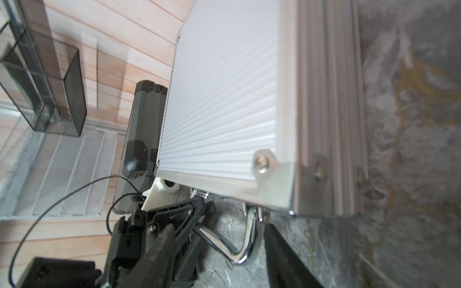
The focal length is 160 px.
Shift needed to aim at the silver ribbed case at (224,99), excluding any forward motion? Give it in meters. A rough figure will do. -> right: 0.00 / up: 0.07
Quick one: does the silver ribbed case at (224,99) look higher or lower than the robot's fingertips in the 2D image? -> higher
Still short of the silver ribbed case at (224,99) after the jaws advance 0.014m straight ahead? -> yes
